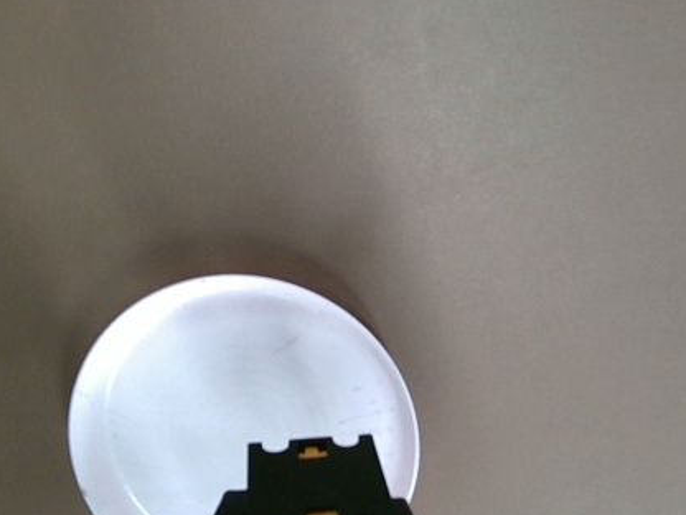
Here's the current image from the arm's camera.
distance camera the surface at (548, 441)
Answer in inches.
13.4 inches
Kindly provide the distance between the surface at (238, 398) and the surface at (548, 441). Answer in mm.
171 millimetres
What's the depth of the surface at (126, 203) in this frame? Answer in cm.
33.7 centimetres
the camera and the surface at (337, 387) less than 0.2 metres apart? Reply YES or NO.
NO
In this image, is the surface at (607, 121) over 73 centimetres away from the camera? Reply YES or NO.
NO
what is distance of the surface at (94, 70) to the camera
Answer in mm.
329 millimetres
